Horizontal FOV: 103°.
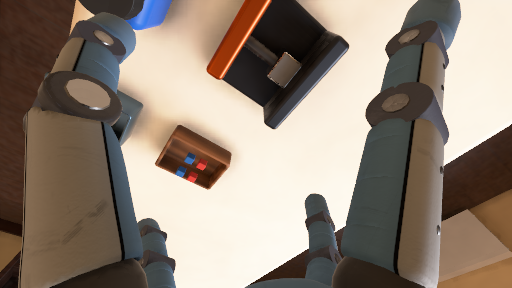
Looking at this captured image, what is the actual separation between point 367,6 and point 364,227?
0.433 m

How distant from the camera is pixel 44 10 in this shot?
1.015 meters

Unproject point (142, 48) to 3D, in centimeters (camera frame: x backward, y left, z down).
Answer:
(-39.2, 21.6, -18.2)

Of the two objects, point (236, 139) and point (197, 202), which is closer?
point (236, 139)

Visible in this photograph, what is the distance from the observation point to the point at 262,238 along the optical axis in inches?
29.84

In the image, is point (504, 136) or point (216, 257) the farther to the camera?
point (504, 136)

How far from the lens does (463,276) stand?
5.567 feet

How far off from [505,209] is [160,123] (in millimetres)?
2634

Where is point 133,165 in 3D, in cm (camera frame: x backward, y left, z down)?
(-55.9, 33.2, 5.8)

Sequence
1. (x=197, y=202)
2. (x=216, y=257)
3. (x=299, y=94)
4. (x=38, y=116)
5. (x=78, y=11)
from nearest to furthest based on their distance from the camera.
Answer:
1. (x=38, y=116)
2. (x=299, y=94)
3. (x=78, y=11)
4. (x=197, y=202)
5. (x=216, y=257)

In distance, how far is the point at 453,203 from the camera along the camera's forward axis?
1825 millimetres

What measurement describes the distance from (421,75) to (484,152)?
216.7 centimetres

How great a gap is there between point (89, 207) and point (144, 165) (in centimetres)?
58.4

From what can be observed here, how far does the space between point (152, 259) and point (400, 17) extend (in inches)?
19.33

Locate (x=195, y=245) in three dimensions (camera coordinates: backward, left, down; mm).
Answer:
(-786, 231, 387)

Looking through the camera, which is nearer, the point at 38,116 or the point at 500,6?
the point at 38,116

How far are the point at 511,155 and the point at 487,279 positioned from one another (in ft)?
3.170

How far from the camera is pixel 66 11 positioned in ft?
3.336

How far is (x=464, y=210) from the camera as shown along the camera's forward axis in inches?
73.99

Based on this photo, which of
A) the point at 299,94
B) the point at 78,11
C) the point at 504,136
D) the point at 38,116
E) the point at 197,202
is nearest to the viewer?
the point at 38,116

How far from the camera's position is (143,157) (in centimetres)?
54.3

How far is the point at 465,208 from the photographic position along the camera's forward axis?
186.3 centimetres

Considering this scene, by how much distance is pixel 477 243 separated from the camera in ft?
5.289
